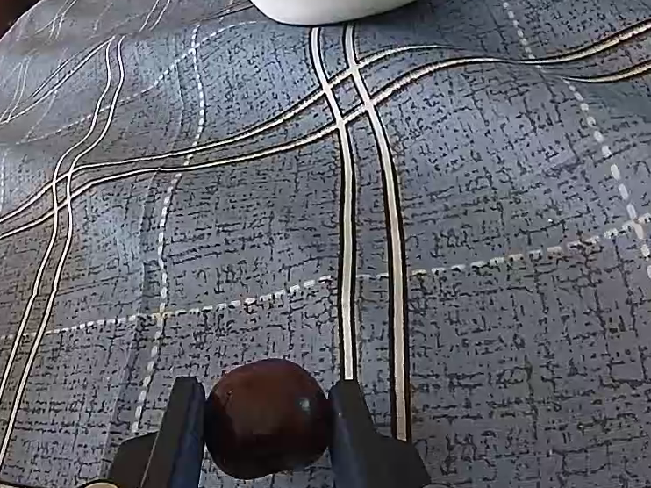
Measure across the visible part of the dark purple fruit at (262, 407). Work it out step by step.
True size ≈ 2.5 cm
Opposite edges: (252, 362), (278, 470)
Apparent size = sqrt((278 - 252)^2 + (470 - 362)^2) = 111 px
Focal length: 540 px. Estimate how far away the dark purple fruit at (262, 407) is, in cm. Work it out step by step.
Distance = focal length * true size / apparent size = 540 * 2.5 / 111 = 12.2 cm
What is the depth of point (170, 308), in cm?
18.8
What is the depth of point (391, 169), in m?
0.177
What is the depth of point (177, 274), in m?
0.192
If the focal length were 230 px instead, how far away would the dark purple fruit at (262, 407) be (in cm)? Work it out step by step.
Distance = focal length * true size / apparent size = 230 * 2.5 / 111 = 5.2 cm
